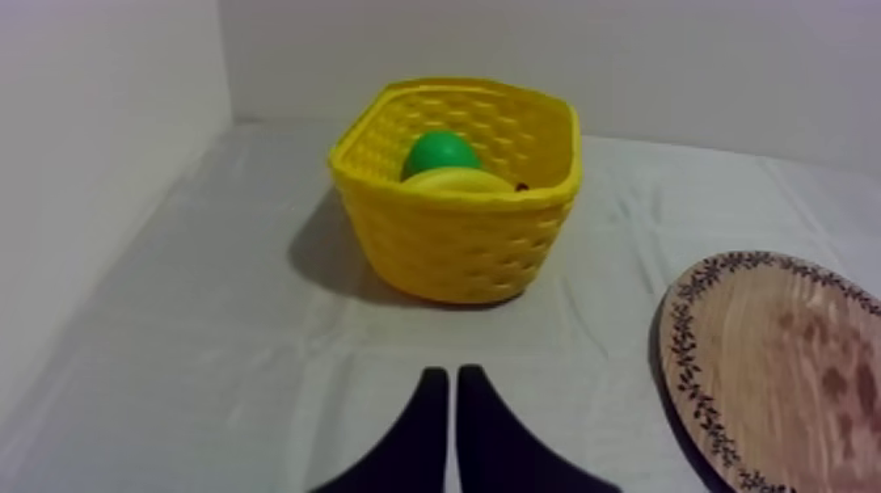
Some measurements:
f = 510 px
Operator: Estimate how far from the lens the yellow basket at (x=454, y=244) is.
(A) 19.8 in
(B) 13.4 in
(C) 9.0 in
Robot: (B) 13.4 in
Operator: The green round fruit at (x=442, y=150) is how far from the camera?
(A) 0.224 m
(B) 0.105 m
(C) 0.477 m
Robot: (C) 0.477 m
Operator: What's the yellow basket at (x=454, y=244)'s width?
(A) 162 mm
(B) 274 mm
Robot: (A) 162 mm
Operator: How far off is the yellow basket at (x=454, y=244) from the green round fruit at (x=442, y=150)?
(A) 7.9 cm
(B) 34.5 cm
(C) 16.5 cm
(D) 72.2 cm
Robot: (C) 16.5 cm
